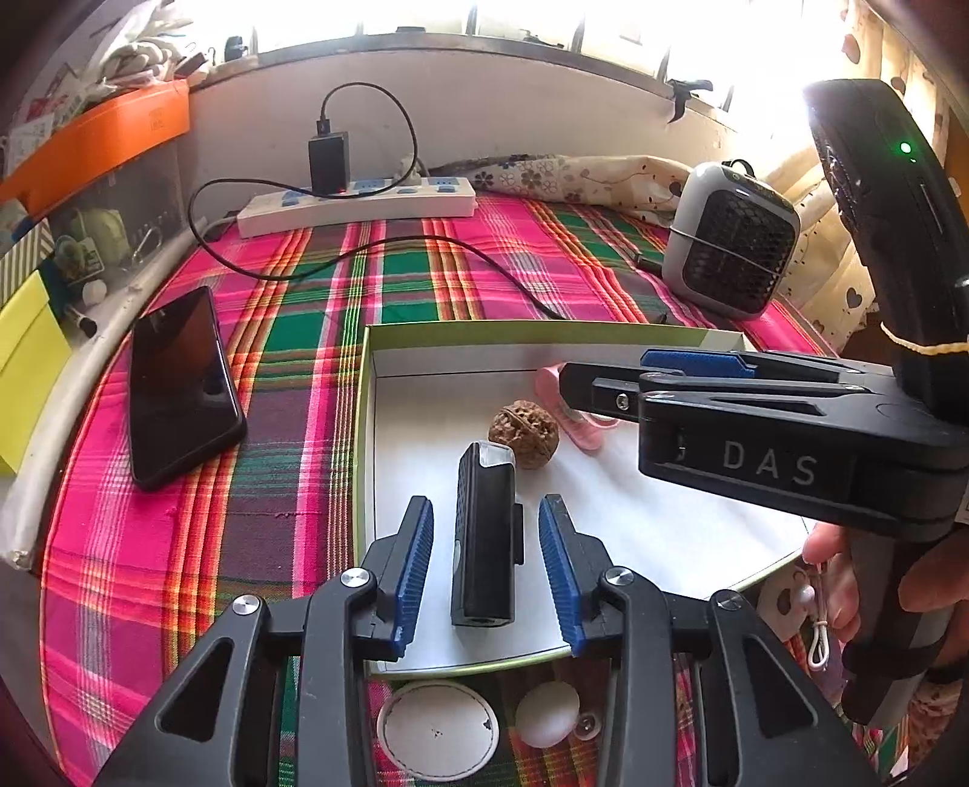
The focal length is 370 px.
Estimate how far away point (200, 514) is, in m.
0.130
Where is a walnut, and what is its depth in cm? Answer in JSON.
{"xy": [522, 427], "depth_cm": 15.4}
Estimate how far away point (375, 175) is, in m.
0.401
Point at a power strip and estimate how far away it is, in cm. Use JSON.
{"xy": [439, 198], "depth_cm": 32.8}
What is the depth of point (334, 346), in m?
0.205
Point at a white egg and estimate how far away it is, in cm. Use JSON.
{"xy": [546, 714], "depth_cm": 8.6}
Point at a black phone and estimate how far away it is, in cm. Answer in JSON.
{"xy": [186, 416], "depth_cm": 15.1}
